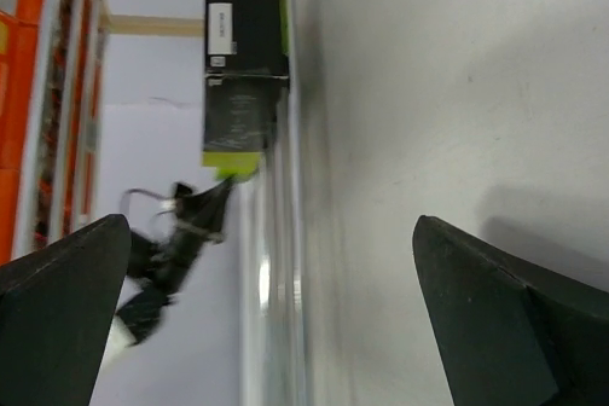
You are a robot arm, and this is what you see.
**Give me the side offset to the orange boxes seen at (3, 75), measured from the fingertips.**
165mm left

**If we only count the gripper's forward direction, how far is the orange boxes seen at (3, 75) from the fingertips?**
148mm

